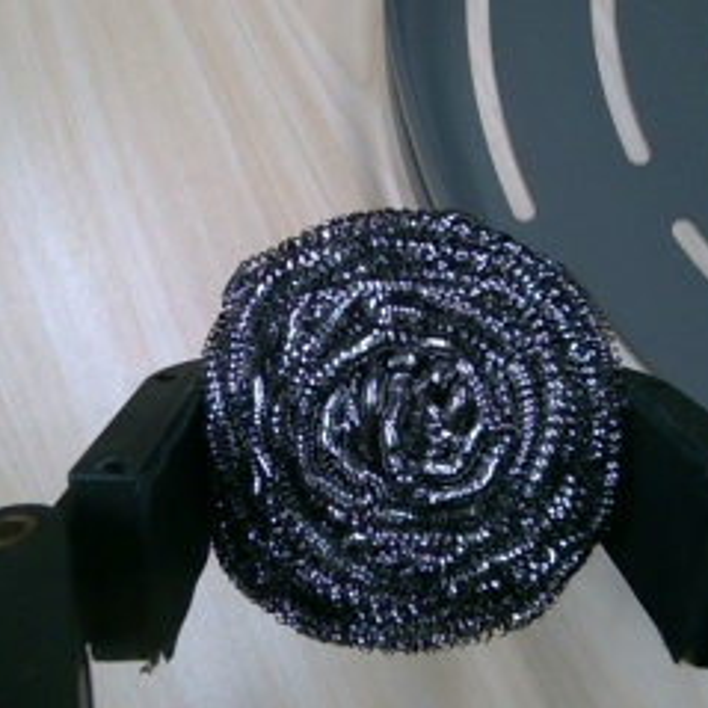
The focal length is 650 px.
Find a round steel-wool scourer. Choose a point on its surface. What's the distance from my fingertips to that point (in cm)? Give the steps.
Where the fingertips would meet: pixel (387, 404), depth ≈ 11.2 cm
Round steel-wool scourer: pixel (413, 389), depth ≈ 7.3 cm
Forward = object depth - fingertip depth = 7.3 - 11.2 = -3.9 cm
Right of the fingertips ≈ 0.0 cm
Down from the fingertips ≈ -0.5 cm
Distance = sqrt(forward^2 + right^2 + down^2) = sqrt((-3.9)^2 + 0.0^2 + (-0.5)^2) = 3.9 cm
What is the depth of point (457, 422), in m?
0.073
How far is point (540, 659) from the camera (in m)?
0.188
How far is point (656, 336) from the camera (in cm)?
19.3
